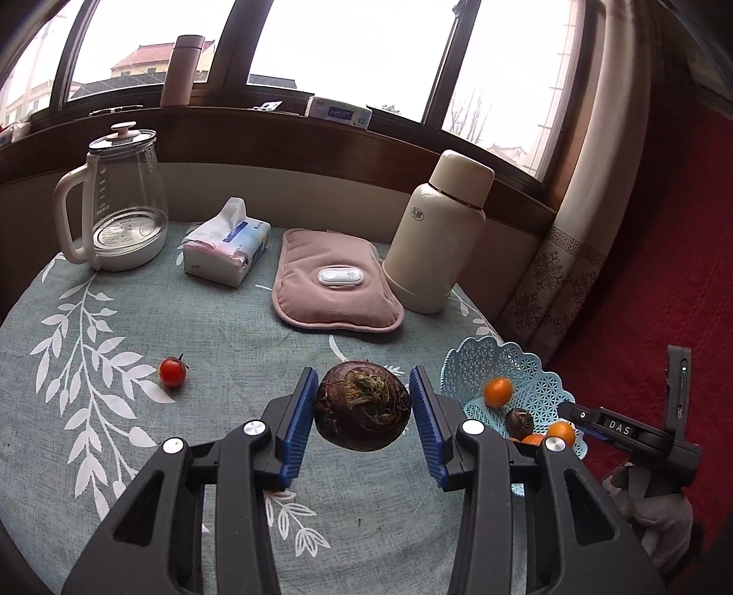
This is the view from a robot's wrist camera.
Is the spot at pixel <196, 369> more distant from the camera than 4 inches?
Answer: yes
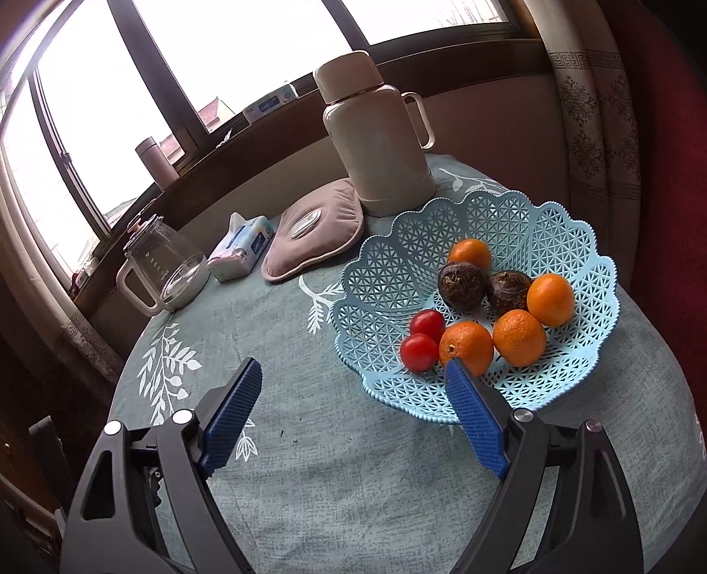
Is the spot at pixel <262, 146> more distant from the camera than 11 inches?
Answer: yes
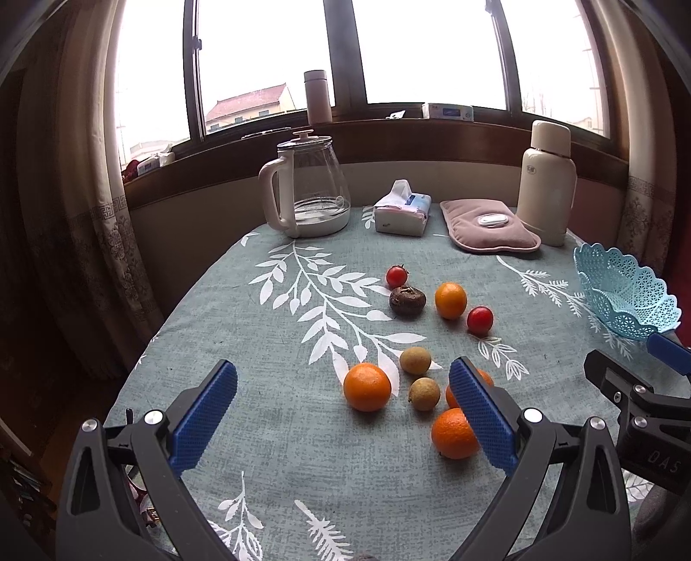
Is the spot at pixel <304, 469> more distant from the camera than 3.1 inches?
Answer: yes
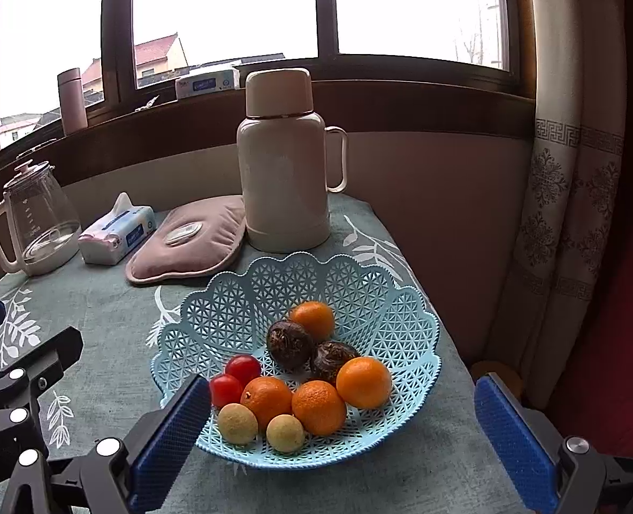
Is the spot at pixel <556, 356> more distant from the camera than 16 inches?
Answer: yes
